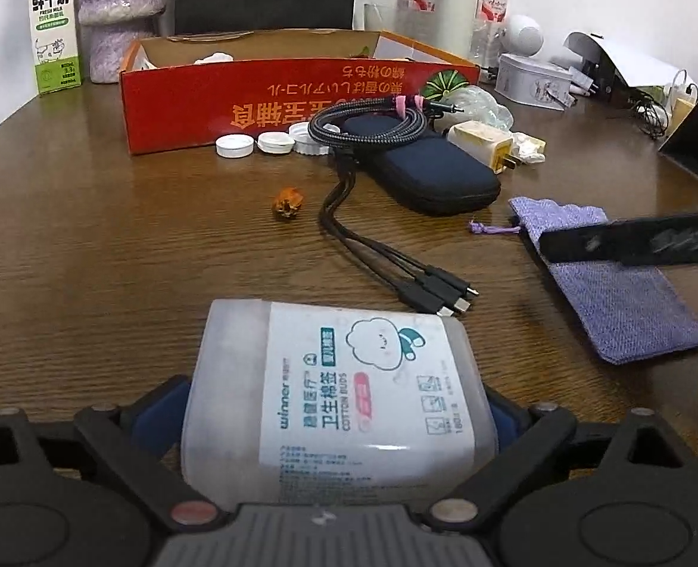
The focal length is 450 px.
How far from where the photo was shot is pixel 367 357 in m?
0.12

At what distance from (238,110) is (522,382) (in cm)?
29.0

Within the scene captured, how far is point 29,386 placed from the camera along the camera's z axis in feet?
0.48

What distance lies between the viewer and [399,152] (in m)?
0.30

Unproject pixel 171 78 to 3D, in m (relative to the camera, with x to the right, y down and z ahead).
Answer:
(-0.135, -0.157, 0.295)

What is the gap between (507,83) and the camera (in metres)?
0.59

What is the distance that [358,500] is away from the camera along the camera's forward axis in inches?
3.81

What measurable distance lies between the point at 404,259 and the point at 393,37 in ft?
1.34

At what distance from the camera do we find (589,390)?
6.90 inches

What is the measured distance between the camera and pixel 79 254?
0.22 metres

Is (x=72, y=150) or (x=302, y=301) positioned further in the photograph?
(x=72, y=150)

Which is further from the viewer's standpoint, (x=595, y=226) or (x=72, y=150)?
(x=72, y=150)

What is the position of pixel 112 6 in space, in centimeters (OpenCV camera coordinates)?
(-31.4, -37.3, 44.9)

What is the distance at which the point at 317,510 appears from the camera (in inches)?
2.40

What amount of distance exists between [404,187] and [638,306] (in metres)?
0.16

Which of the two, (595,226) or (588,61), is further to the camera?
(588,61)

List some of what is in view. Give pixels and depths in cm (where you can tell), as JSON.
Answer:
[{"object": "clear cotton-bud box", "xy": [336, 391]}, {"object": "wooden table", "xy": [62, 291], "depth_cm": 19.3}, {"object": "coiled cable", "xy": [377, 248]}, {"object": "yellow charger", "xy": [485, 142], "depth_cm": 31.9}, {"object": "orange scrap", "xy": [288, 204], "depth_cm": 25.4}, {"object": "pouch", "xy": [622, 302], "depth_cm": 22.0}]

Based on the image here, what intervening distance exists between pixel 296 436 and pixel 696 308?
0.28 meters
